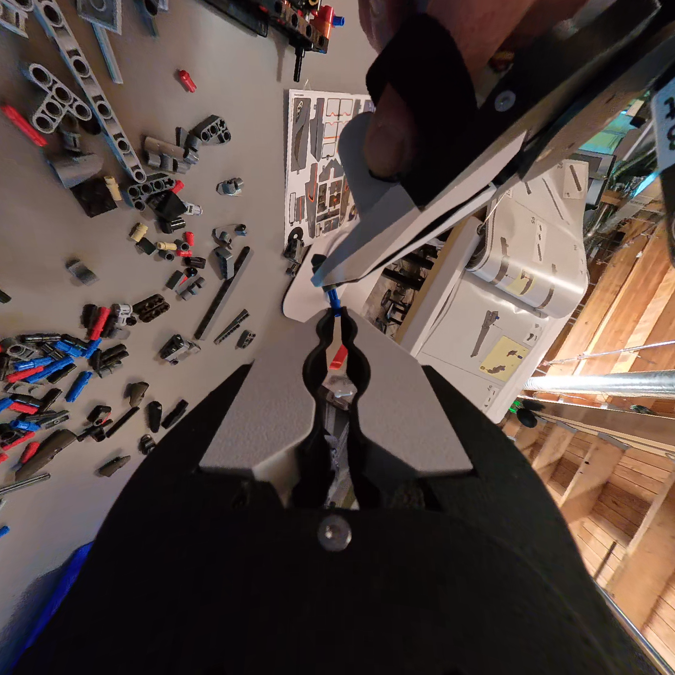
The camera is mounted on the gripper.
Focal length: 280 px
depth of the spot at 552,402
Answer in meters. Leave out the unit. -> 4.175
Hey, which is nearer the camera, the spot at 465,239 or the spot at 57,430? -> spot at 57,430
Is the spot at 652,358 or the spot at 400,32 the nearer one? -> spot at 400,32
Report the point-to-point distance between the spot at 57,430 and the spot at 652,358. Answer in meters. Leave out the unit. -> 5.367
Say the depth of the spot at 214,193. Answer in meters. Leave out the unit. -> 0.224
